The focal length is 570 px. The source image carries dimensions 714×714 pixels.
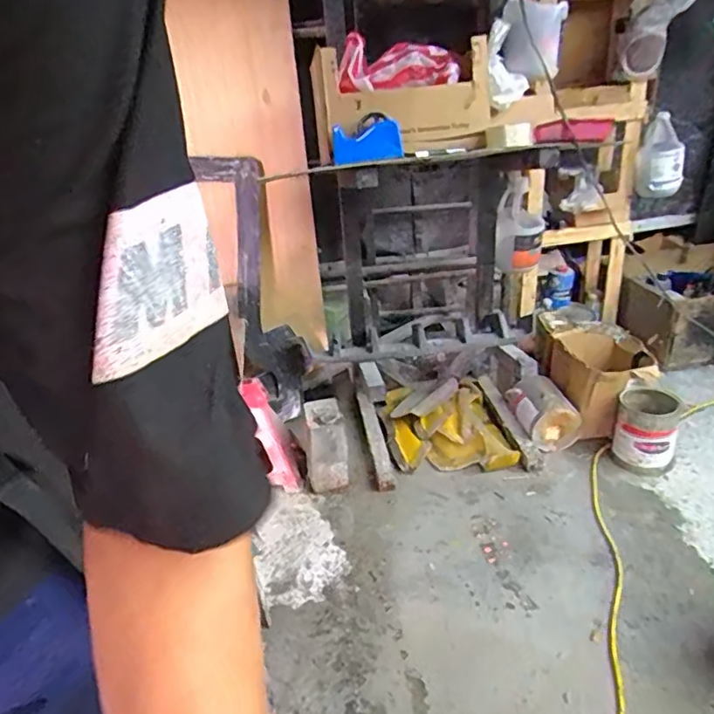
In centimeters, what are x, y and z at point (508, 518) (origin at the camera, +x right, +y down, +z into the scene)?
(41.5, 44.4, 156.7)

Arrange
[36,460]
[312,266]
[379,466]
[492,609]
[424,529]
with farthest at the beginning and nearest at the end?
[312,266]
[379,466]
[424,529]
[492,609]
[36,460]

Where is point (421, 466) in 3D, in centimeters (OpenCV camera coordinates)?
(21.2, 36.1, 188.5)

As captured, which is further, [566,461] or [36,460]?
[566,461]

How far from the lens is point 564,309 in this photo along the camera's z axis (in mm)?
2474

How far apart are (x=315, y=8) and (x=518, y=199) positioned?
3.119ft

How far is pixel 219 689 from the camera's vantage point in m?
0.236

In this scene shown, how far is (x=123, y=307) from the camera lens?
205 mm

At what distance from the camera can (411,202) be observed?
2.416 m

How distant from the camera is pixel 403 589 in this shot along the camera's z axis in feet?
4.573

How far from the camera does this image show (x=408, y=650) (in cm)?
125.2

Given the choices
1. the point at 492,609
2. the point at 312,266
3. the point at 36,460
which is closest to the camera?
the point at 36,460

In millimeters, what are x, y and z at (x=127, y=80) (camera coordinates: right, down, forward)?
(-77, -93, 192)

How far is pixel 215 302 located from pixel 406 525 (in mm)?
1435

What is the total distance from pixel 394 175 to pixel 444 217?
0.275m

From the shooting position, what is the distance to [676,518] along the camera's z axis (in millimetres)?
1560

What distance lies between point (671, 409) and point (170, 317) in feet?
5.951

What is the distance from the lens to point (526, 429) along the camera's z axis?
74.12 inches

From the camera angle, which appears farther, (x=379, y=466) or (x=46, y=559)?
(x=379, y=466)

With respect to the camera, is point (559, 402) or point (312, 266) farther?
point (312, 266)

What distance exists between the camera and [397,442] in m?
1.889

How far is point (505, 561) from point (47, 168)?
4.780 feet

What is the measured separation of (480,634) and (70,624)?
1020mm
